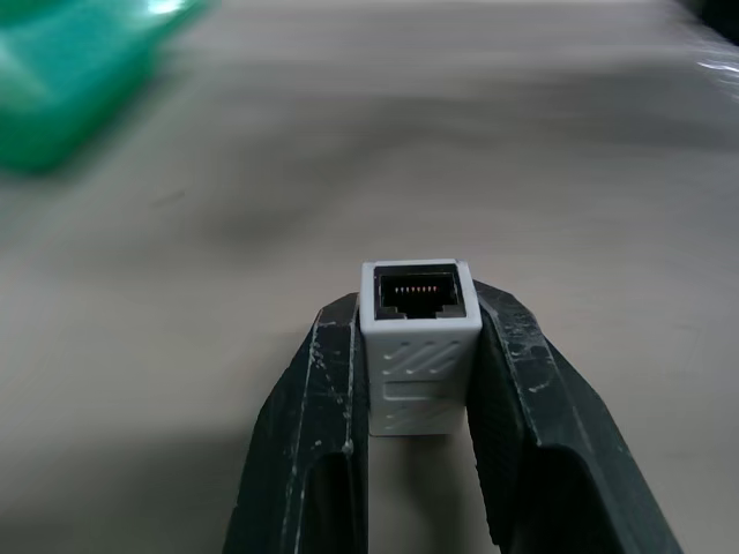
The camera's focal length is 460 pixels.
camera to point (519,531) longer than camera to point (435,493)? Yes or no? No.
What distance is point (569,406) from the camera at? 6.1 centimetres.
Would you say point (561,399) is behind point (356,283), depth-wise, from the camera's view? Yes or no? No.
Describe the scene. Two dark, scuffed gripper fingers hold a small white network coupler with its socket facing the camera. Behind it is a plain greyish surface, out of focus. A shiny green object is partly visible in the top left corner.
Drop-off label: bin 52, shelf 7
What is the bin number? Bin 52
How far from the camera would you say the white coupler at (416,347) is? 7.9 centimetres.
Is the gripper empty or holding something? Holding something
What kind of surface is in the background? It is a plain, smooth-looking greyish surface with soft shadows on it.
